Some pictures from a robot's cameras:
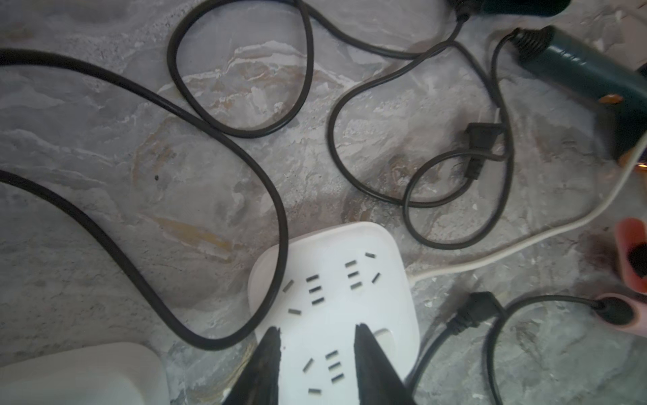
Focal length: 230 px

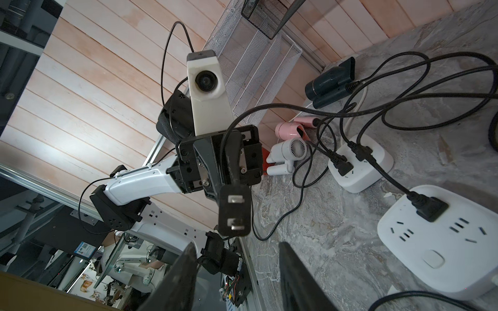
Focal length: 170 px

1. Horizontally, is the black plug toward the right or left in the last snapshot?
right
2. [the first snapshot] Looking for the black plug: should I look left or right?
right
